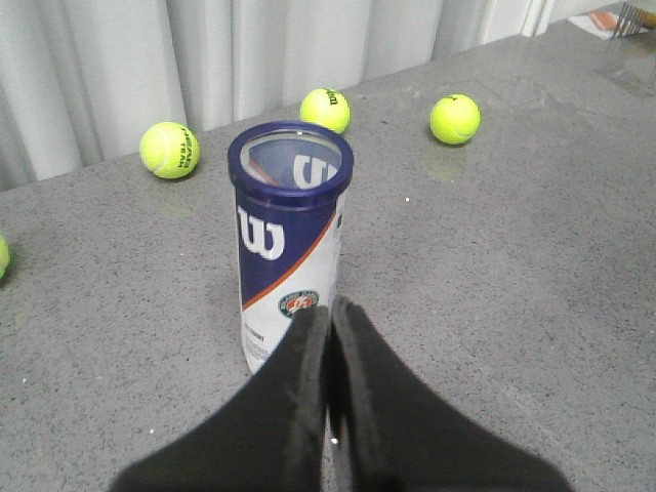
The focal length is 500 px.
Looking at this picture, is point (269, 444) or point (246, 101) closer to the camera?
point (269, 444)

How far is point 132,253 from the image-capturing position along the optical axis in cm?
51.4

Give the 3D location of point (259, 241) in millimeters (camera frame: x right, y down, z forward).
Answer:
(-41, 11, 298)

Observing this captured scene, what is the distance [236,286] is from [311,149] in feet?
0.71

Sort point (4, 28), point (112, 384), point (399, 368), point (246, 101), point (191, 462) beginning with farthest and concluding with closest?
1. point (246, 101)
2. point (4, 28)
3. point (112, 384)
4. point (399, 368)
5. point (191, 462)

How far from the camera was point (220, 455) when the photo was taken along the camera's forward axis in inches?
2.40

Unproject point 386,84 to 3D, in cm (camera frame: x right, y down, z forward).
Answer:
(9.5, -22.8, 82.9)

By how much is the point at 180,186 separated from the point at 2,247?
196 mm

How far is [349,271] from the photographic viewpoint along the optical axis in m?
0.52

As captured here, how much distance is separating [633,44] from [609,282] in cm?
72.5

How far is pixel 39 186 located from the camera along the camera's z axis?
581mm

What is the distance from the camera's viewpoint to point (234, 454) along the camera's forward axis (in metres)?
0.06

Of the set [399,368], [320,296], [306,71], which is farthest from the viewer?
[306,71]

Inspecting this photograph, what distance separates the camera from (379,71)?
2.827ft

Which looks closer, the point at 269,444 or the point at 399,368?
the point at 269,444

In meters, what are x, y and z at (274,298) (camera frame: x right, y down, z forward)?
(-0.036, 0.050, 0.332)

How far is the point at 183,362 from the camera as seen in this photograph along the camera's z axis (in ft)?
1.40

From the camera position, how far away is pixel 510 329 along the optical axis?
478 mm

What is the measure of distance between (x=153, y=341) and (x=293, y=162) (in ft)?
0.74

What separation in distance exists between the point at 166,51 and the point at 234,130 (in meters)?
0.14

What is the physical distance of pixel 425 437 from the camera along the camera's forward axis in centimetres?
6.6

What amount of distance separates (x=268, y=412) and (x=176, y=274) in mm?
450

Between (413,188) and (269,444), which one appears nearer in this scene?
(269,444)
